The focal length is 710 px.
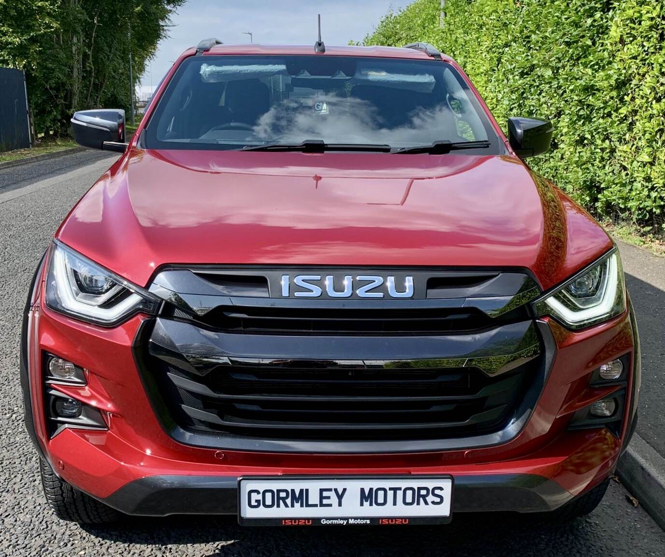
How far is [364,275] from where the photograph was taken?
78.5 inches

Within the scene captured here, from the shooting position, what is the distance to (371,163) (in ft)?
9.36

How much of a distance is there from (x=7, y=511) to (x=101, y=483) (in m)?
0.88

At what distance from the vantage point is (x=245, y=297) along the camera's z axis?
1.95m

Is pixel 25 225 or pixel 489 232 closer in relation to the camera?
pixel 489 232

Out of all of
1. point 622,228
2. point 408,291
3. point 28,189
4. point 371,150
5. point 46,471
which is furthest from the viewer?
point 28,189

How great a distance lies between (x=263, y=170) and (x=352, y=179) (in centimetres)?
35

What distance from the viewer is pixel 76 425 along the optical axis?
2.06 meters

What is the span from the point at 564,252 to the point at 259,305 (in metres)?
0.97

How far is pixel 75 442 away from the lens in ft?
6.79

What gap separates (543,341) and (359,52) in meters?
2.36

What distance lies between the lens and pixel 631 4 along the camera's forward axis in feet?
21.0

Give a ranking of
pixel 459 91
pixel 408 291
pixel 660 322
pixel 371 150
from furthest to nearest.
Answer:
1. pixel 660 322
2. pixel 459 91
3. pixel 371 150
4. pixel 408 291

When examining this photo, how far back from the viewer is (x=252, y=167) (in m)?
2.75

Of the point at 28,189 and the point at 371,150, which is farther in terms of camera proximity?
the point at 28,189

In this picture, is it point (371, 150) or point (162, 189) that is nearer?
point (162, 189)

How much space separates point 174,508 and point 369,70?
8.12 ft

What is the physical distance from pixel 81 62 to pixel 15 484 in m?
28.1

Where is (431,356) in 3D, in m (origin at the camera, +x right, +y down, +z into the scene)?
(0.27, 0.21, 1.95)

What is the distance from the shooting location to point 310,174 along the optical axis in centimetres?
263

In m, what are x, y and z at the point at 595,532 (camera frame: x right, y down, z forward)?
(0.99, 0.96, 2.67)

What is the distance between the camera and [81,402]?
203cm

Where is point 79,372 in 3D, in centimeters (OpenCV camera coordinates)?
(-72, 27, 204)
